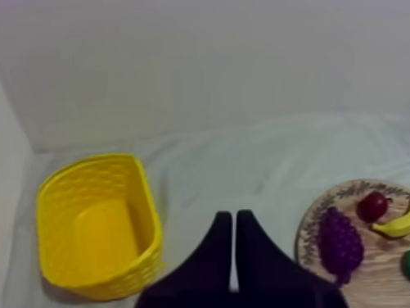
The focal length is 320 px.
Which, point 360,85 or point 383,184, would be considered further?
point 360,85

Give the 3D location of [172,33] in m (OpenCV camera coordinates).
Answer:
(-0.064, -0.233, 0.583)

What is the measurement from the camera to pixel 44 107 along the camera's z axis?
2.089ft

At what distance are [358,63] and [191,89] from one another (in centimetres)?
40.3

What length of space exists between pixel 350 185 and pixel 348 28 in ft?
1.14

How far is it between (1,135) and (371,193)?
75.2 cm

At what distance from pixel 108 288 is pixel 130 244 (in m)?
0.13

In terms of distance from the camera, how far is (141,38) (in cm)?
57.9

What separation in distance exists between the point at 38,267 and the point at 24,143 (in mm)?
313

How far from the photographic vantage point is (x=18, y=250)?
0.53 metres

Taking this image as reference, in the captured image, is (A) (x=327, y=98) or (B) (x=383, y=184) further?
(A) (x=327, y=98)

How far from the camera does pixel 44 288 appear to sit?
47.5 centimetres

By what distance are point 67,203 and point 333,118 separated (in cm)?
63.9

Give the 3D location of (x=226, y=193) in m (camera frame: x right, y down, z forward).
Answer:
(0.041, 0.077, 0.610)

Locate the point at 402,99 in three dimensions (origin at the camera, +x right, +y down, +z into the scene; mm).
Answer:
(561, -158, 765)

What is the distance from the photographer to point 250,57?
639mm

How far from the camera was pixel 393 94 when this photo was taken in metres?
0.75

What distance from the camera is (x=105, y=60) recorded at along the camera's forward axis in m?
0.60

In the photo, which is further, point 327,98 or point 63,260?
point 327,98

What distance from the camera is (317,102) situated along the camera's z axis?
2.424 feet

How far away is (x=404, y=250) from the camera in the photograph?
478 millimetres

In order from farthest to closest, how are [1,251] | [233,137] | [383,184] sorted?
1. [233,137]
2. [383,184]
3. [1,251]

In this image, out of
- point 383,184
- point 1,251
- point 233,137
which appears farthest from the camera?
point 233,137
